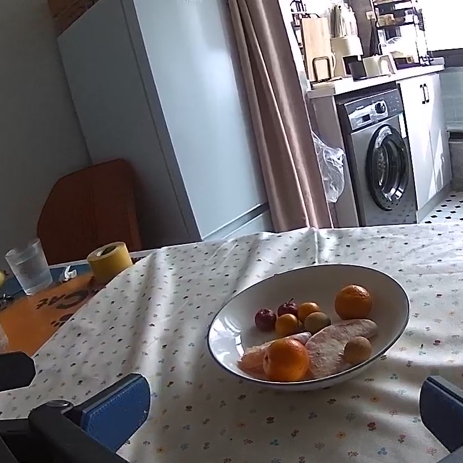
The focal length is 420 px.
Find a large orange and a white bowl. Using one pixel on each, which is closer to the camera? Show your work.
Large orange: pixel (285, 364), depth ≈ 35.9 cm
White bowl: pixel (231, 333), depth ≈ 45.2 cm
Depths: 35.9 < 45.2
Closer to the camera: large orange
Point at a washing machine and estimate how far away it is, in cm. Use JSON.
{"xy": [372, 121], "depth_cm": 186.9}
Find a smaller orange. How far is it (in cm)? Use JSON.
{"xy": [288, 326], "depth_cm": 44.3}
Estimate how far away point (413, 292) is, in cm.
47.8
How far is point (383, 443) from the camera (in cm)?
30.2
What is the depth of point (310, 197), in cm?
152.1
